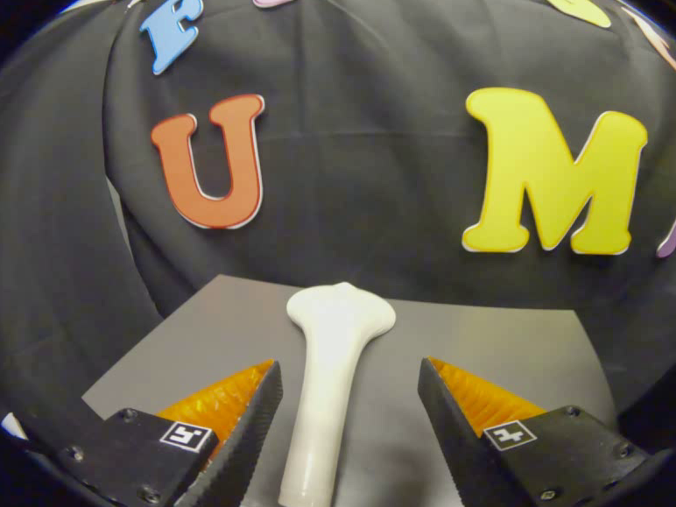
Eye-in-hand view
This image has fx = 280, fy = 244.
What's the depth of the surface at [239, 398] in this frame? Answer: 10.2cm from the camera.
From the camera's point of view, is the surface at [211, 233] or the surface at [402, 381] farther away? Answer: The surface at [211, 233].
Could you estimate how far the surface at [434, 274] is from the camera? Answer: 49.0cm.
I want to know how far the surface at [481, 149] is from the camera. Answer: Depth: 37.2cm.
Which is closest to the camera between the surface at [348, 306] and the surface at [249, 410]? Answer: The surface at [249, 410].
